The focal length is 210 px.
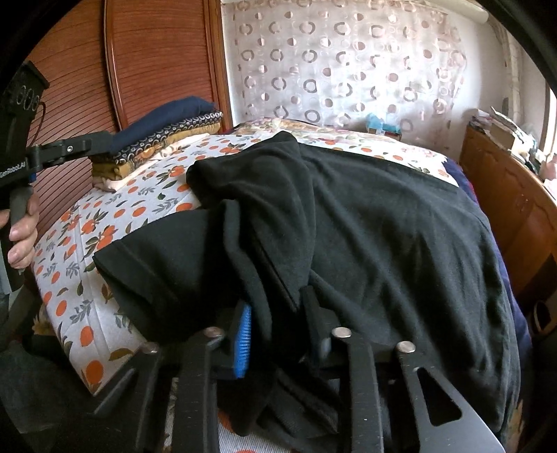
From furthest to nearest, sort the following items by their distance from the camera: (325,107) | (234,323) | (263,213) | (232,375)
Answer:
(325,107)
(263,213)
(234,323)
(232,375)

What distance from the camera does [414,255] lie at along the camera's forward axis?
0.558 feet

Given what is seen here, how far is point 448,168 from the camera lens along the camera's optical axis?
3.120ft

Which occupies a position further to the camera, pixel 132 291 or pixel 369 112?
pixel 369 112

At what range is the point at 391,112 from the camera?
4.878 ft

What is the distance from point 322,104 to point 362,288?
1988 millimetres

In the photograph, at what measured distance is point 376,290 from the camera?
153 mm

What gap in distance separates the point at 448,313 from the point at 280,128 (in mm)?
1374

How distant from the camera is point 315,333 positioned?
77 mm

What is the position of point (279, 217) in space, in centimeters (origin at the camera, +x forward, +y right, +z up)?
(15.1, 0.1, 1.5)

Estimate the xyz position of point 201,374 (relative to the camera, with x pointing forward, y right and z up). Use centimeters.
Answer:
(5.5, -2.3, -4.2)

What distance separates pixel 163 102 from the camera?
73.4 cm

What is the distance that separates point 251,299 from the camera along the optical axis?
0.110m

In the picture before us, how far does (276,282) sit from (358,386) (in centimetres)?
7.9

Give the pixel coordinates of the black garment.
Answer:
(383, 216)

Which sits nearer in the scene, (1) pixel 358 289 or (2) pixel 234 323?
(2) pixel 234 323

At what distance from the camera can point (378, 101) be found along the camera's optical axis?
1468 mm
